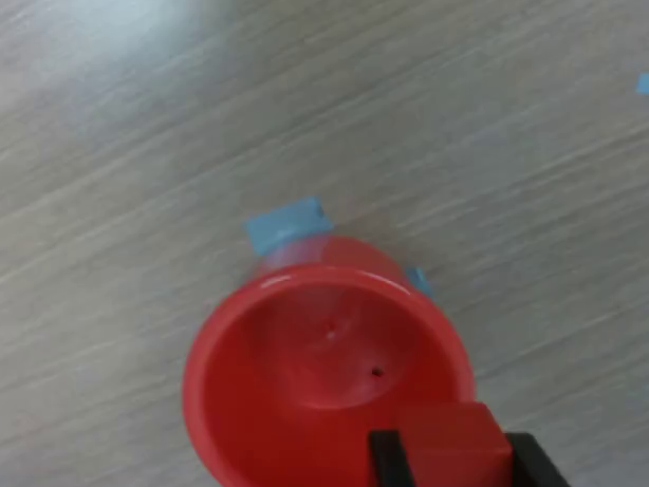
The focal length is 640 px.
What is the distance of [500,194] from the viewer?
0.878 ft

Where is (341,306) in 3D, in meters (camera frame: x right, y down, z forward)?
(0.007, 0.027, 0.274)

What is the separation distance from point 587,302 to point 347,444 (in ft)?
0.39

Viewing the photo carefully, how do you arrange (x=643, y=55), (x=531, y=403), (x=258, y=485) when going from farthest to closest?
1. (x=531, y=403)
2. (x=643, y=55)
3. (x=258, y=485)

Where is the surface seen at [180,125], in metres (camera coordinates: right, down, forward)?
(-0.058, -0.048, 0.262)

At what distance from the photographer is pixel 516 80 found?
0.26 metres

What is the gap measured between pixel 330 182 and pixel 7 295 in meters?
0.15

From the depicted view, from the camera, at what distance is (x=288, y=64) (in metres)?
0.26

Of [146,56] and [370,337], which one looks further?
[370,337]

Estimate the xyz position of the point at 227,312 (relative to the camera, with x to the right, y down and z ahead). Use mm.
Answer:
(-31, 22, 203)

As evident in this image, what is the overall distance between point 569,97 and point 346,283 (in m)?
0.13

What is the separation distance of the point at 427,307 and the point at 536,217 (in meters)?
0.09

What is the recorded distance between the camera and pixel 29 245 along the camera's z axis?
0.28 metres

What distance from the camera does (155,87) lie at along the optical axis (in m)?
0.26

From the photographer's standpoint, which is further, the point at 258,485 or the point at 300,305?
the point at 300,305

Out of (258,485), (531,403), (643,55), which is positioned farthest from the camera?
(531,403)

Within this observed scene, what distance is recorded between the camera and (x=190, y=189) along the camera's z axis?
268 millimetres

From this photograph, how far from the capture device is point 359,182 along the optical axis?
267mm

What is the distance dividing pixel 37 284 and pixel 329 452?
0.14 m

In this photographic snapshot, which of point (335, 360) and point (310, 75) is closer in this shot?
point (310, 75)

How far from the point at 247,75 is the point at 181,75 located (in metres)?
0.03

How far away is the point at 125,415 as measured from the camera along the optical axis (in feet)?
0.97

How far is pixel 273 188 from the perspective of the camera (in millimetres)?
268
